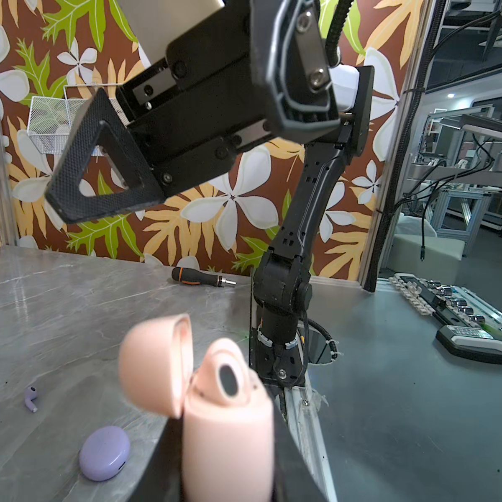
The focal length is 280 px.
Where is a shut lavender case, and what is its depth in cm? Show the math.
Position in the image: (104, 452)
Opposite edges: (84, 440), (122, 466)
Span in the image = sqrt((122 - 84)**2 + (466 - 440)**2) = 46 px
Actual span ~ 4.8 cm
Depth = focal length * actual span / span in the image = 280 * 4.8 / 46 = 29.2 cm
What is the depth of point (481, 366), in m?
0.487
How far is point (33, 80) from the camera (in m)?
0.719
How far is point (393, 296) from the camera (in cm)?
71.0
